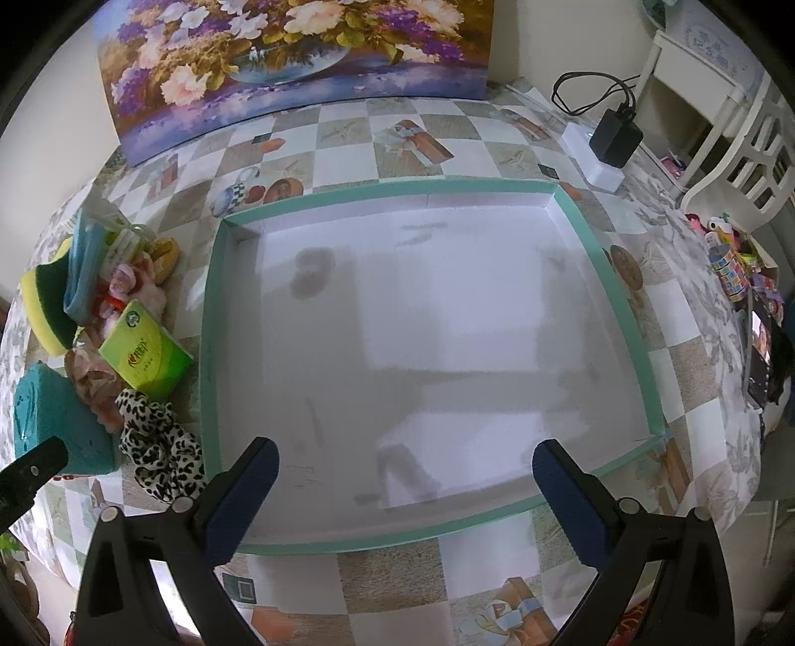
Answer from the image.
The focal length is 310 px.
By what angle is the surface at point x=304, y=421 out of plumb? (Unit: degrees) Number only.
90

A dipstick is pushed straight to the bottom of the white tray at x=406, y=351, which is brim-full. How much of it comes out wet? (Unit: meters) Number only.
0.021

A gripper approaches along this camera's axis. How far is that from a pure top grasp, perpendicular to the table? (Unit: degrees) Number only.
25

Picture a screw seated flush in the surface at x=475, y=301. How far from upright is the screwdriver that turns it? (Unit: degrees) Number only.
0

